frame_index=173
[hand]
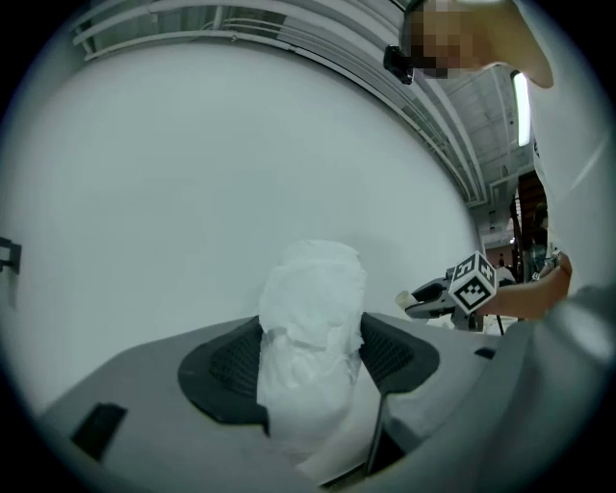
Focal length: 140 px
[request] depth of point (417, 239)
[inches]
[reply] 24.1
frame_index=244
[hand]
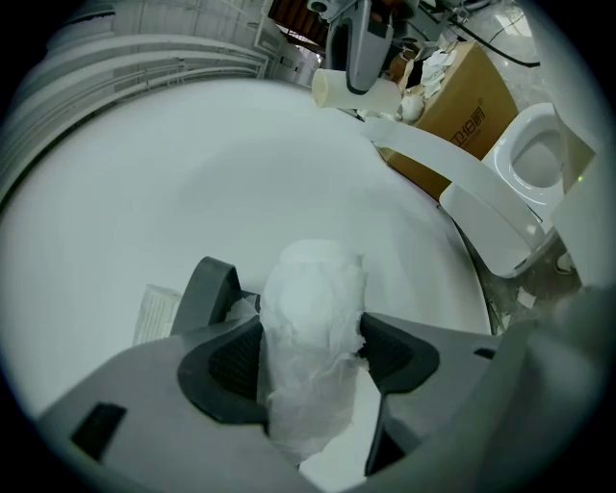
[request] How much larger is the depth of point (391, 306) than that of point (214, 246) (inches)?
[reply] 2.1
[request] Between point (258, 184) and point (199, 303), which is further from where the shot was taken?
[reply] point (258, 184)
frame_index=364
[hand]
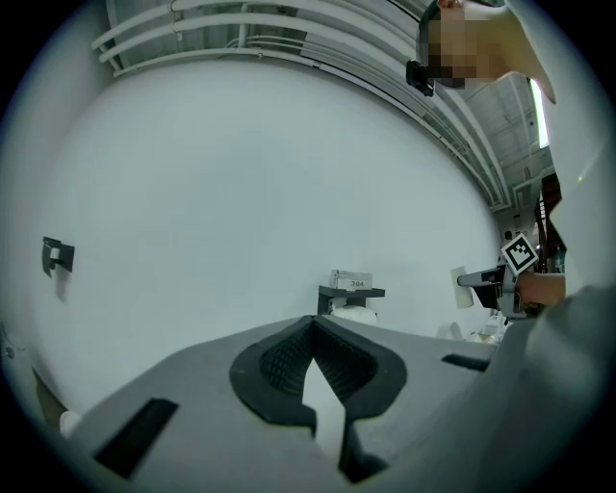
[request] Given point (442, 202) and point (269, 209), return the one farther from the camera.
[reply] point (442, 202)
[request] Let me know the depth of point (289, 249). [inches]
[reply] 16.0
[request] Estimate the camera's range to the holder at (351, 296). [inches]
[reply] 13.4
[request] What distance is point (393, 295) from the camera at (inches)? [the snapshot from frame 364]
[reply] 19.3
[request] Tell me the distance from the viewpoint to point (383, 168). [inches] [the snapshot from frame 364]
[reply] 23.9
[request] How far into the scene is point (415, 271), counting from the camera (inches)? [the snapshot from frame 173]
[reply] 21.9
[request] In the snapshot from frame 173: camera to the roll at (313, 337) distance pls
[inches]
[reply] 2.4
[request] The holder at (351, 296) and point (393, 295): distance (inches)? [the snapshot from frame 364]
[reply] 10.5
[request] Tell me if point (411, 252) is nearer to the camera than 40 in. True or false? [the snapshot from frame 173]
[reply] True
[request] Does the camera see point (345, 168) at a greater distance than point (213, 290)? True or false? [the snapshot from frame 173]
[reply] True
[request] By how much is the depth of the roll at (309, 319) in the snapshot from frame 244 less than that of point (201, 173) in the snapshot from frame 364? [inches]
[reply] 11.7
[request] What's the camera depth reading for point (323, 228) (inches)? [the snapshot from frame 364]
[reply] 17.7
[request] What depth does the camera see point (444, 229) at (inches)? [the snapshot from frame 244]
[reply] 21.2
